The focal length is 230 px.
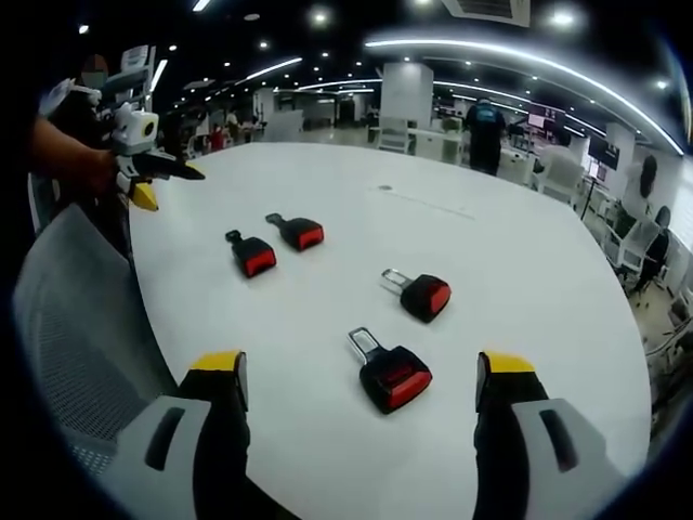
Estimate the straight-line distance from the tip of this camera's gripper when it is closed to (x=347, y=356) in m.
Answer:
0.10

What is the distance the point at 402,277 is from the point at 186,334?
0.30 meters

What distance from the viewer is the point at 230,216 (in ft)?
1.57

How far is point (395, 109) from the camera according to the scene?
15.006 feet

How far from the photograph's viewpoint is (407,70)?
3.90m

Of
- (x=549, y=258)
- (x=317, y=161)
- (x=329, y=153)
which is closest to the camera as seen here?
(x=549, y=258)

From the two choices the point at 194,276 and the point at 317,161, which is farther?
the point at 317,161

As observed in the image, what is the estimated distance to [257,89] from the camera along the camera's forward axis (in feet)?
15.74

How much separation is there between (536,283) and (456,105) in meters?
6.08

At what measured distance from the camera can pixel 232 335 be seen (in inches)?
8.82

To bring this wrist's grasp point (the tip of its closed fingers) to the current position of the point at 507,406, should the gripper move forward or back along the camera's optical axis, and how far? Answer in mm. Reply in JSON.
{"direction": "back", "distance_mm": 82}

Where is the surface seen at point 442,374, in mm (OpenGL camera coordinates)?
(89, -117, -193)

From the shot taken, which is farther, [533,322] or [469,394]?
[533,322]

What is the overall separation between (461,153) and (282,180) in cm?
266.1

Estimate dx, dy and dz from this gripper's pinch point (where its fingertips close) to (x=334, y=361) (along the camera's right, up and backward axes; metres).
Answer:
(-0.022, -0.042, -0.083)

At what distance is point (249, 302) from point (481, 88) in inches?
251.25

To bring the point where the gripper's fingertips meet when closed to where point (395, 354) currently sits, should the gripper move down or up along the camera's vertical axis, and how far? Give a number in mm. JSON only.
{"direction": "down", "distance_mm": 27}

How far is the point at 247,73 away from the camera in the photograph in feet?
14.14

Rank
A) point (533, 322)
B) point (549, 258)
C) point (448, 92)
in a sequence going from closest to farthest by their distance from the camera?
1. point (533, 322)
2. point (549, 258)
3. point (448, 92)

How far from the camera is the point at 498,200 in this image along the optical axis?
24.27 inches

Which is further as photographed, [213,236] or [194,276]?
[213,236]

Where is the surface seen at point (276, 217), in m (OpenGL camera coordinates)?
(-0.157, 0.081, -0.452)

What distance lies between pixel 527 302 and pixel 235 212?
0.61 metres

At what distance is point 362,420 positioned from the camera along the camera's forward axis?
0.16 metres

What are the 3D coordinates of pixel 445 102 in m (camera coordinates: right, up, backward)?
(2.350, 3.880, -4.474)

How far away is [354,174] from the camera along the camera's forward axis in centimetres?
73.2

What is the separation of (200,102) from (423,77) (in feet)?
19.27
